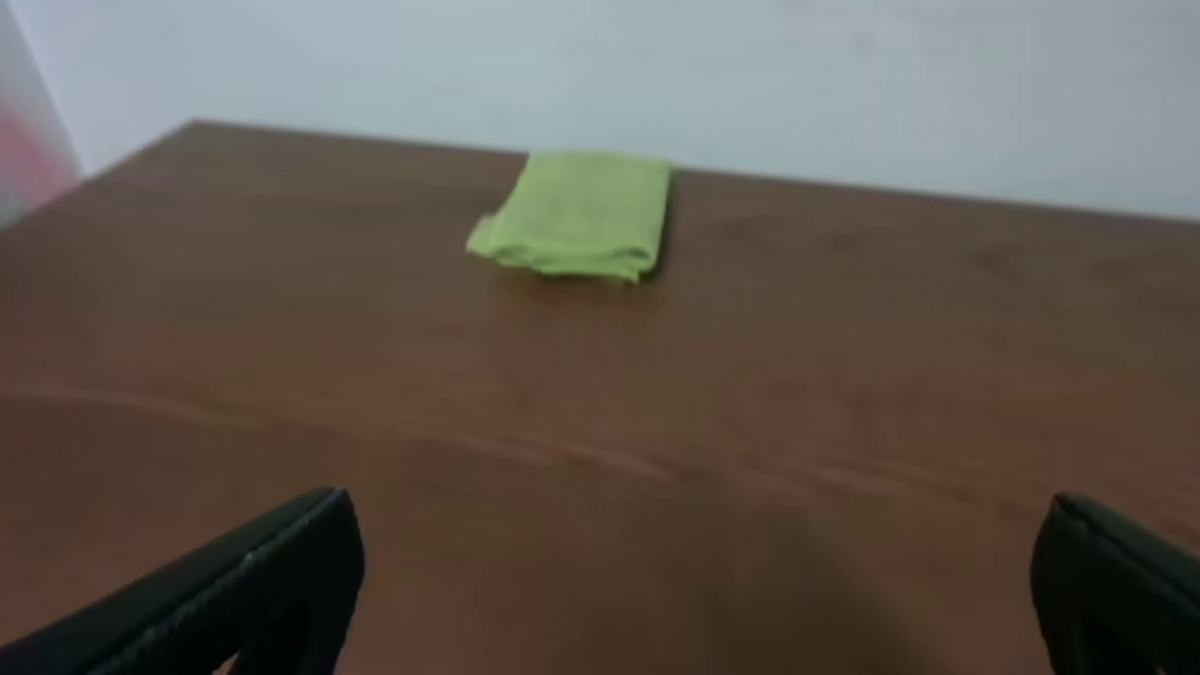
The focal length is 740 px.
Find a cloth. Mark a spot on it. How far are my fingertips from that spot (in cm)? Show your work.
Where the fingertips would meet: pixel (685, 529), depth ≈ 9.5 cm
Cloth: pixel (578, 220), depth ≈ 52.8 cm
Forward = object depth - fingertip depth = 52.8 - 9.5 = 43.3 cm
Right of the fingertips ≈ -8.1 cm
Down from the fingertips ≈ -6.8 cm
Straight-line distance = √(forward² + right² + down²) = √(43.3² + (-8.1)² + (-6.8)²) = 44.6 cm
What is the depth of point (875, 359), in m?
0.461
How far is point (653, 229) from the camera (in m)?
0.524
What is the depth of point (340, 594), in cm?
9.1
